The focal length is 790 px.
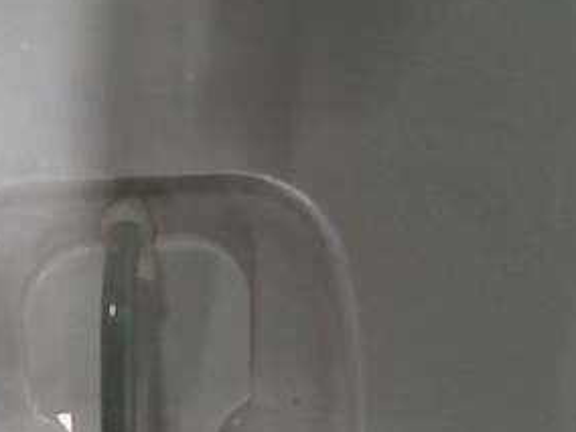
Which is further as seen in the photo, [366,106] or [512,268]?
[512,268]

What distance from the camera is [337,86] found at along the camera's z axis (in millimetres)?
192

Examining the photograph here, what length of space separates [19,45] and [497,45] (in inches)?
4.50

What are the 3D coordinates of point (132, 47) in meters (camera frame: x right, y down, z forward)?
(-0.036, -0.039, 0.178)

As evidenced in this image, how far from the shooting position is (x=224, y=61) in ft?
0.60

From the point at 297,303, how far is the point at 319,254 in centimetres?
1.4

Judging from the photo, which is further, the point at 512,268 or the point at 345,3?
the point at 512,268

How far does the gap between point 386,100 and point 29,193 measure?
0.290 feet

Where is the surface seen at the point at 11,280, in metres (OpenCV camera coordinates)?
(-0.066, 0.016, 0.181)

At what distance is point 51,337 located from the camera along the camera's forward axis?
0.18 m

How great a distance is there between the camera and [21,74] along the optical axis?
0.17 metres

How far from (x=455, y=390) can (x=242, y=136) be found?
0.298 feet

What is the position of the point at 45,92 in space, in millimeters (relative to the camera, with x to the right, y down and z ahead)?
(-56, -29, 176)

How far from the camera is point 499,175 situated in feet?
0.68

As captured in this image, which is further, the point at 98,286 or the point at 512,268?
the point at 512,268

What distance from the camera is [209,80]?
7.25 inches

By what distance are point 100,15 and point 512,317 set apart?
0.433 feet

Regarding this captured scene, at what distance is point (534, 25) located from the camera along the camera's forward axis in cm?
20.1

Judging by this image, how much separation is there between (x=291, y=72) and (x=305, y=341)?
0.07 meters

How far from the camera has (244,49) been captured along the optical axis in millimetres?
184

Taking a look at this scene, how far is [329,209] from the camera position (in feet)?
0.65
